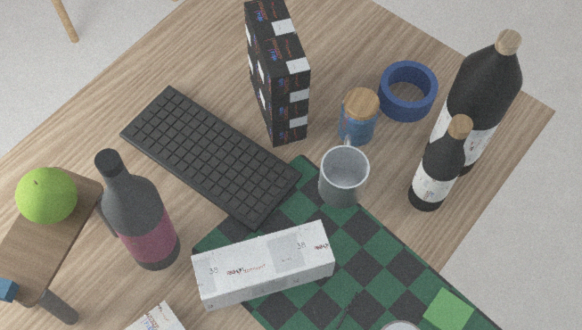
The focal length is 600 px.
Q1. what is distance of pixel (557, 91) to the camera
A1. 201.5 centimetres

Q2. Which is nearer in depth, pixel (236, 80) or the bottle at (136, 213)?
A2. the bottle at (136, 213)

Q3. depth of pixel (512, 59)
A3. 79.2 centimetres

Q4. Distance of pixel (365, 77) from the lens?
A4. 112.5 centimetres

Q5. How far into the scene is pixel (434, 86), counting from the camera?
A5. 105.8 centimetres

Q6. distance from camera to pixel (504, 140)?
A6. 106.5 centimetres

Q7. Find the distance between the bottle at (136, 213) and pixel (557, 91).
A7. 168.0 centimetres

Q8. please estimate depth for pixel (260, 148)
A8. 103.5 centimetres

